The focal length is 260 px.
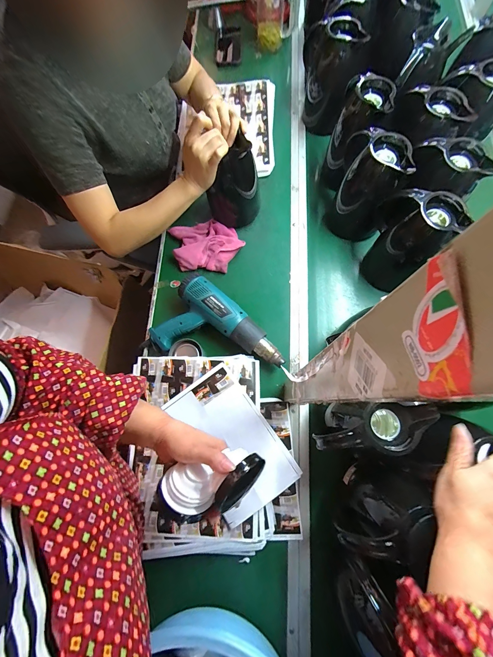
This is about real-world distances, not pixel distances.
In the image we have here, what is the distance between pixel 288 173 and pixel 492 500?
766mm

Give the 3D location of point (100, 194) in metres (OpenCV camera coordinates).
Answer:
(-0.296, -0.271, 0.535)

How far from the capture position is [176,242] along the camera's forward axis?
680mm

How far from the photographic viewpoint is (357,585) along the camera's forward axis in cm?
43.0

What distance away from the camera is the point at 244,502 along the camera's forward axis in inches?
19.16

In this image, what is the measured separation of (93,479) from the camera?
0.274 meters

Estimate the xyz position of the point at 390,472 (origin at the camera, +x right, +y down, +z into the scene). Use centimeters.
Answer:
(23.5, 23.5, 43.2)

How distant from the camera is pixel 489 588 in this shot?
9.31 inches

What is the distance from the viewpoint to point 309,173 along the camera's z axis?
73.6 cm

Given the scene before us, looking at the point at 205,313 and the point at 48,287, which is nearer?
the point at 205,313

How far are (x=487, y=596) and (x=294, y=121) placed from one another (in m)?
1.005

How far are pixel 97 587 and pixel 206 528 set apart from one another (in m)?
0.307

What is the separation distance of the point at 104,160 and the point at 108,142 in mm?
44

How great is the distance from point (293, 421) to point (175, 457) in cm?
28.4

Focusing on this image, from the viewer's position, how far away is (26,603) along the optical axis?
0.618ft

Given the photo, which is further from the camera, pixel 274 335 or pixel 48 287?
pixel 48 287

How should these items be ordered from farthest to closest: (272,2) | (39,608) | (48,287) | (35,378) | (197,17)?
(48,287) > (197,17) > (272,2) > (35,378) > (39,608)

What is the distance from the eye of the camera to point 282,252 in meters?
0.646

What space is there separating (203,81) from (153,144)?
24.5 cm

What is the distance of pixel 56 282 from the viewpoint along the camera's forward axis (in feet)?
3.766

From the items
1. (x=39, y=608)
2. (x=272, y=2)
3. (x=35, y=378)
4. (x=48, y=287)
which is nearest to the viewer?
(x=39, y=608)

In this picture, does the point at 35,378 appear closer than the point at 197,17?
Yes

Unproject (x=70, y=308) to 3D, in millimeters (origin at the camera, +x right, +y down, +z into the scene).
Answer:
(-809, -90, 1217)
